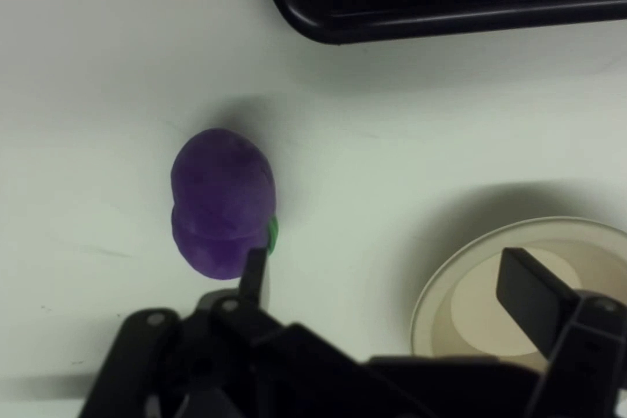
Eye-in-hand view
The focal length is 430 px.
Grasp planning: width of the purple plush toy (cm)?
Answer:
5.6 centimetres
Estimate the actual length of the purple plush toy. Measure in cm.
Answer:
8.4 centimetres
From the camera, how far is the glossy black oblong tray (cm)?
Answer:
22.2 centimetres
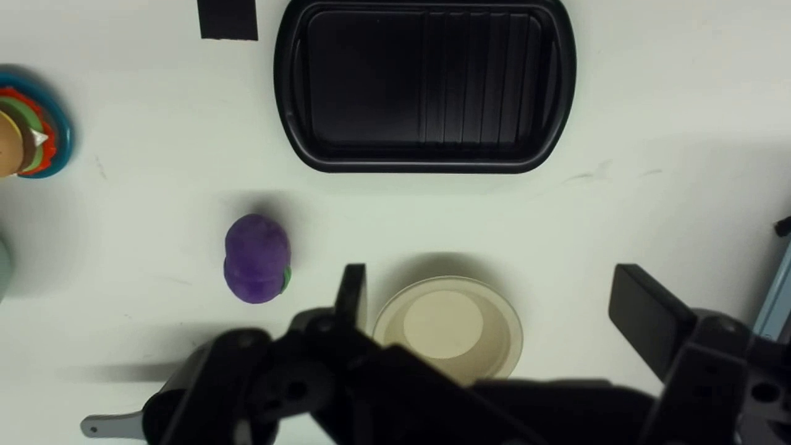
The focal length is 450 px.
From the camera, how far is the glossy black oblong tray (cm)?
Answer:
41.2 centimetres
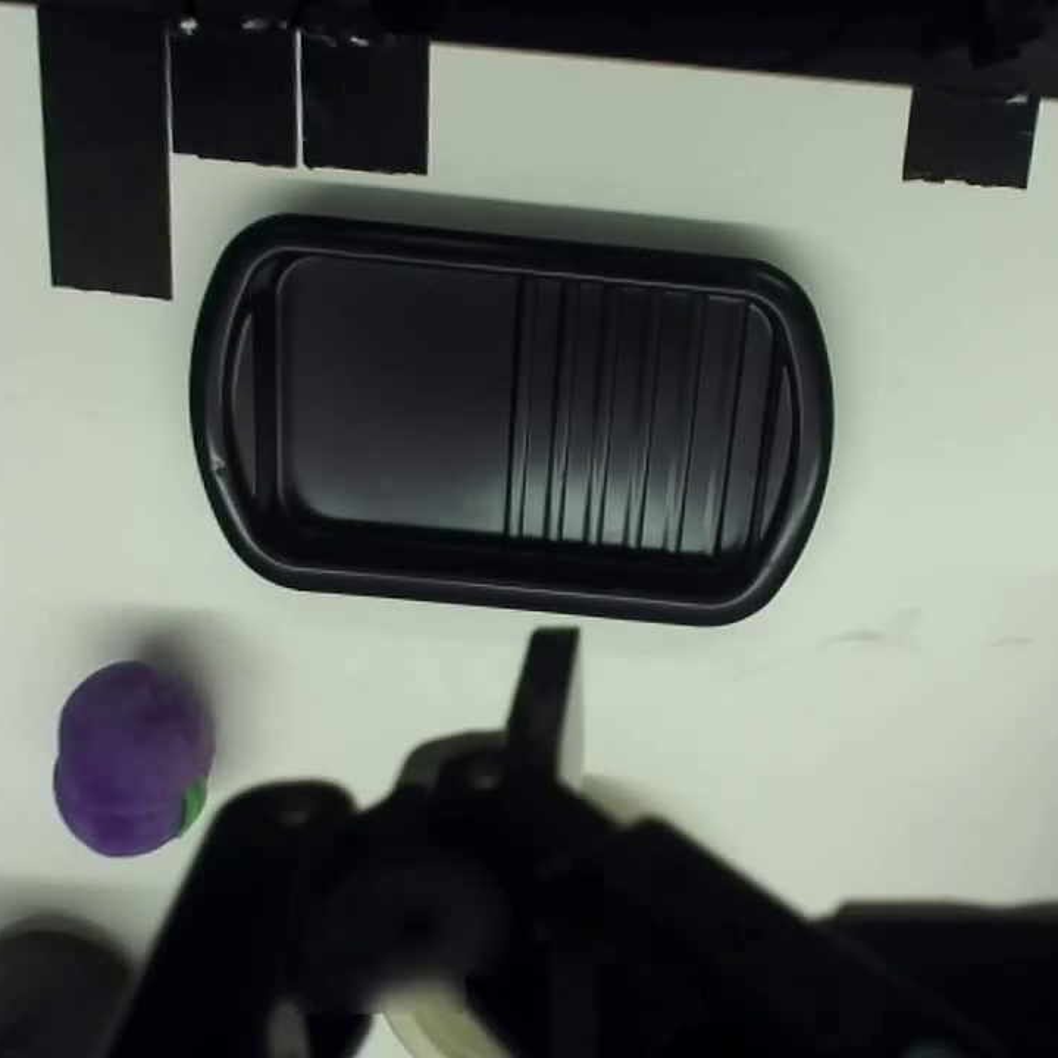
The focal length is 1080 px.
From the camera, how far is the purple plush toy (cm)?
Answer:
45.2 centimetres
